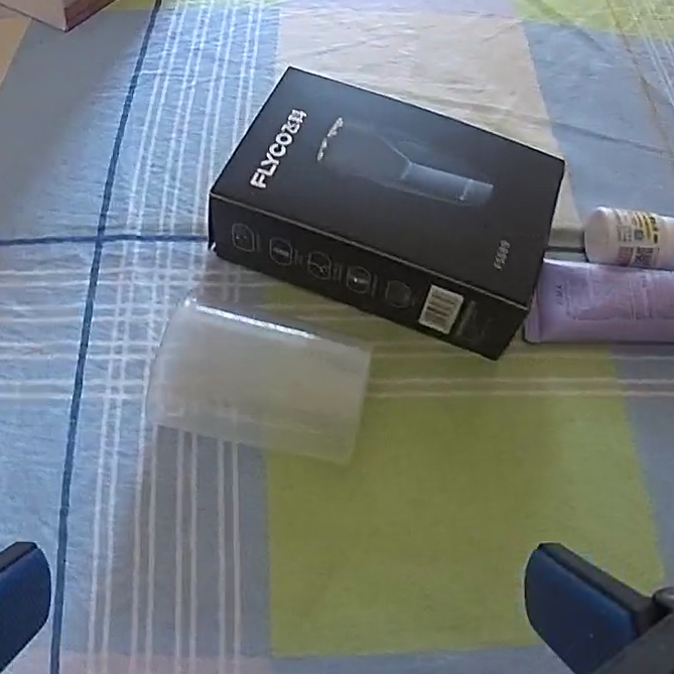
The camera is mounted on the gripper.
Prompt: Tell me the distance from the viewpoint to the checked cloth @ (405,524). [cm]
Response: About 25.8 centimeters from the camera.

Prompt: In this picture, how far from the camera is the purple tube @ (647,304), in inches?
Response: 11.4 inches from the camera.

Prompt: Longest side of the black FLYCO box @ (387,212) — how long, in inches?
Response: Around 4.9 inches, longest side.

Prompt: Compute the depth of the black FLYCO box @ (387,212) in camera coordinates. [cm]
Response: The depth is 27.1 centimeters.

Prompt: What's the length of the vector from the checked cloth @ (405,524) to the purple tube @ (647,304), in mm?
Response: Approximately 139 millimeters.

